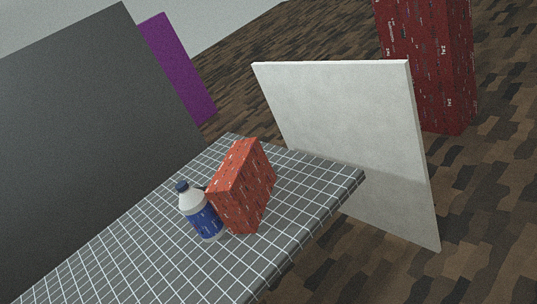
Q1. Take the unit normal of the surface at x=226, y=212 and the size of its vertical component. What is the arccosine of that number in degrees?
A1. 90

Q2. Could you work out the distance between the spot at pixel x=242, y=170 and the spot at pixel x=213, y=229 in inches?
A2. 6.7

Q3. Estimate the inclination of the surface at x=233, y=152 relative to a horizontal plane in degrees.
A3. 0

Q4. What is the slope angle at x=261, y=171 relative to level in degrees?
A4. 90

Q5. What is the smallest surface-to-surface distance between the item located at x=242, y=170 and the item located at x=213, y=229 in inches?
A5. 0.9

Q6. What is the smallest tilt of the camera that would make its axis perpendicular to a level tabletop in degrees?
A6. 59

